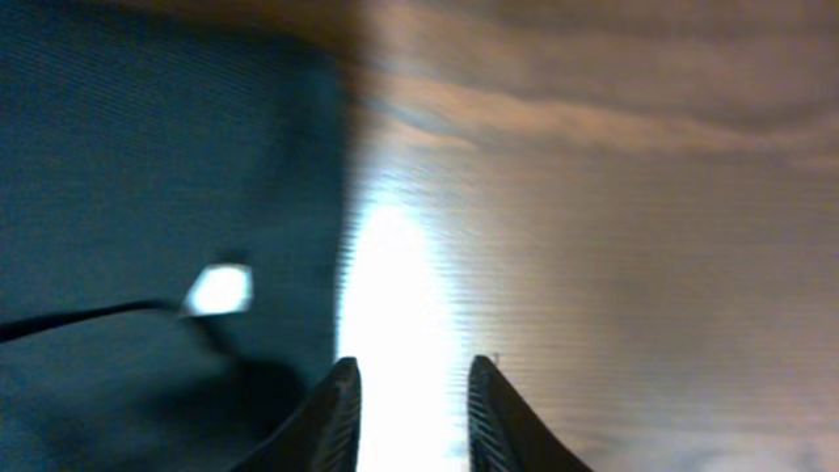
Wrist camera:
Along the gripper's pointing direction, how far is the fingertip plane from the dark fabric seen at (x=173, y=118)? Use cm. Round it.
9 cm
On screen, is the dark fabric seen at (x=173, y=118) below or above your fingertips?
above
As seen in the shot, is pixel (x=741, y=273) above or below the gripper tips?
above
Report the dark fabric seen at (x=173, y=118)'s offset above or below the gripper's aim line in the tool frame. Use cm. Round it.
4 cm up
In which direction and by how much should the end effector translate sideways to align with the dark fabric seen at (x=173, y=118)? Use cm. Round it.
9 cm left
